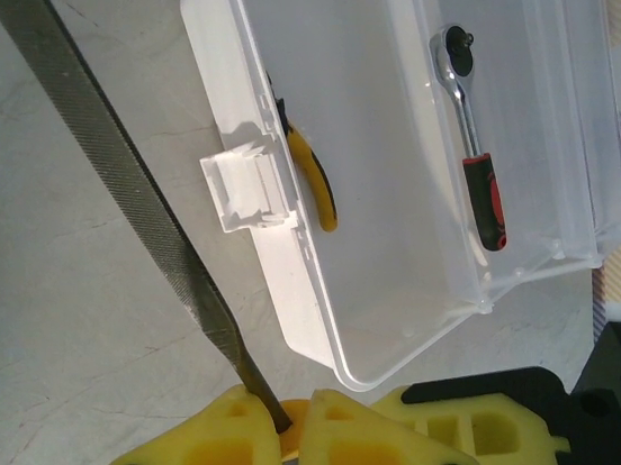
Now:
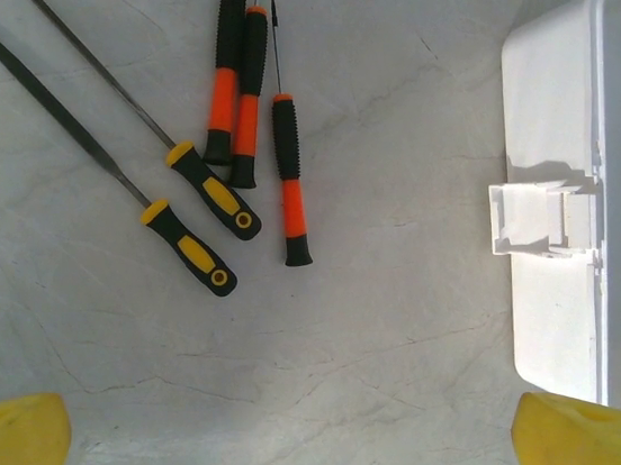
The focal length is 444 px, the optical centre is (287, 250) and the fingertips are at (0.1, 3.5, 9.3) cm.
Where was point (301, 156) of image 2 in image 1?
out of view
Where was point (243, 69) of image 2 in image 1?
out of view
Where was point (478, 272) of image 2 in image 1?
[218, 255]
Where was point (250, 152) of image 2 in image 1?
out of view
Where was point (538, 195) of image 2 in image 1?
[241, 162]
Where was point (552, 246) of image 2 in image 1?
[264, 214]
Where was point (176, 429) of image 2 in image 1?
out of view
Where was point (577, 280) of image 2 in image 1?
[292, 246]
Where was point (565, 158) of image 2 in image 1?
[251, 118]
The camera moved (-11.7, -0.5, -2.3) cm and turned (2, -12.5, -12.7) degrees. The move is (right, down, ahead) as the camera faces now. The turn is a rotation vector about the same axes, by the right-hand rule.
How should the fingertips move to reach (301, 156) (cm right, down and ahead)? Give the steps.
In image 1: out of view, so can't triangulate
Depth by eye: about 25.6 cm
Right of the camera = (x - centre x) * depth / focal length = (301 - 287) * 25.6 / 444 = 0.8 cm
Down from the camera = (y - centre y) * depth / focal length = (156 - 250) * 25.6 / 444 = -5.4 cm
From the fingertips = (right, down, depth) - fingertips = (0.8, -5.4, 25.6) - (0.1, 3.5, 9.3) = (0.7, -8.9, 16.3) cm
Would the fingertips close on that exact spot? no
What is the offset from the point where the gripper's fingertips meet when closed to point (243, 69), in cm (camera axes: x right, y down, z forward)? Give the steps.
In image 1: out of view, so can't triangulate
Depth by eye: about 23.1 cm
Right of the camera: about -2.3 cm
Down from the camera: about -9.6 cm
From the fingertips = (right, down, depth) - fingertips = (-2.3, -9.6, 23.1) - (0.1, 3.5, 9.3) = (-2.4, -13.1, 13.8) cm
Would the fingertips close on that exact spot? no
